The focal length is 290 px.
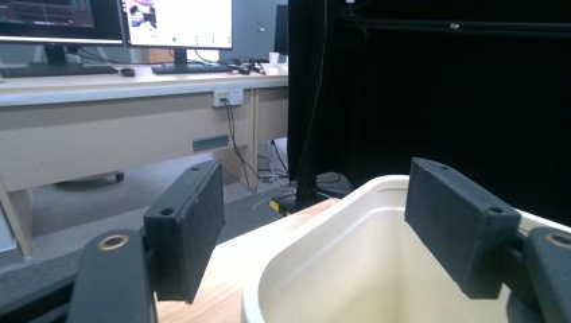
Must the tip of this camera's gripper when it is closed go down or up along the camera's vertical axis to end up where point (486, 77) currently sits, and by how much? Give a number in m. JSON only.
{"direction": "up", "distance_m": 0.295}

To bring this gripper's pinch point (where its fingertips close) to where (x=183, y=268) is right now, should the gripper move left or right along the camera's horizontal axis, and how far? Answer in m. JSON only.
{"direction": "left", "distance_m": 0.034}

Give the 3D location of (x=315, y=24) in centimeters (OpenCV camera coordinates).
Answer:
(13.7, -63.0, 134.1)

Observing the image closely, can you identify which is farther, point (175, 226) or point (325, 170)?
point (325, 170)

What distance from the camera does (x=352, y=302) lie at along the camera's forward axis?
214 mm

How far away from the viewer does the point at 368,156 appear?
1.494 metres

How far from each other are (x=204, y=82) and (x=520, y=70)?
125.5cm

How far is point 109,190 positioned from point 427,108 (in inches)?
69.49

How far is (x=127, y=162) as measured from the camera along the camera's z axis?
137.2 centimetres

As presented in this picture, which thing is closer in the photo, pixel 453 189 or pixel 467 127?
pixel 453 189

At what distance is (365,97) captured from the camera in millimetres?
1414

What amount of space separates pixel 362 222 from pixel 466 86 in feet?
3.535

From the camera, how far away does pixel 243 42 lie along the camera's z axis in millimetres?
3507

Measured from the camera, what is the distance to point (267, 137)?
1.803 m

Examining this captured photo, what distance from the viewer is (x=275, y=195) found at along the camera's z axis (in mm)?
1809

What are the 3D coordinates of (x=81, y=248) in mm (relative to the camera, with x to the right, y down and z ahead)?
(-926, 393, 1312)

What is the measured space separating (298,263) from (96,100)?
52.88 inches

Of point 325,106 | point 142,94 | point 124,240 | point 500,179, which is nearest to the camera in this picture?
point 124,240

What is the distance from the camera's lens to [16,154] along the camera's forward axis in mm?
1121

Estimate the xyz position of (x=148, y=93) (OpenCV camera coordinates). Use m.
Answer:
(-0.611, -0.303, 1.295)

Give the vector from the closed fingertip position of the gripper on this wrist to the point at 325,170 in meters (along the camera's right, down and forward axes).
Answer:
(0.217, 0.043, 1.582)

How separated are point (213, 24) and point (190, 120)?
0.612 m

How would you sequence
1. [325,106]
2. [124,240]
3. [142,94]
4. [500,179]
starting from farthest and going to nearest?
1. [325,106]
2. [142,94]
3. [500,179]
4. [124,240]

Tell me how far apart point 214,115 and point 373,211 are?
56.03 inches

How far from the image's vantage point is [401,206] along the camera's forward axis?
21.8cm

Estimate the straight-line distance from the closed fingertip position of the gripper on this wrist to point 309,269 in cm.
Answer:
7.6

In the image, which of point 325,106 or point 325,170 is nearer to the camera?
point 325,106
